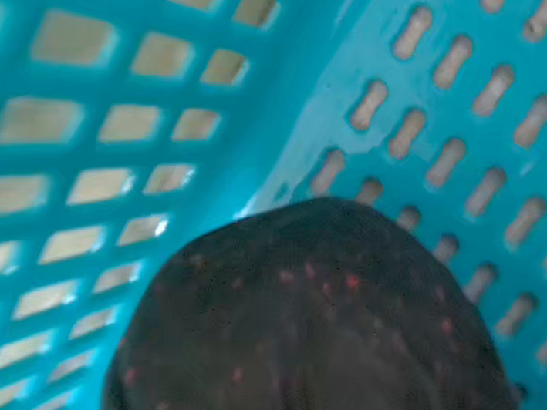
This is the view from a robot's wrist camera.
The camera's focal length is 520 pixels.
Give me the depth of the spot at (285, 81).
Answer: About 4.3 inches
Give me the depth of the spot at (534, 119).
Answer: About 3.6 inches
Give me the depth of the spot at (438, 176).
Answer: About 4.0 inches
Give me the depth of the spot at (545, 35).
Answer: About 3.4 inches
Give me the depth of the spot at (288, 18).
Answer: About 3.9 inches
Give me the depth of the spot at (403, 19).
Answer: About 3.8 inches
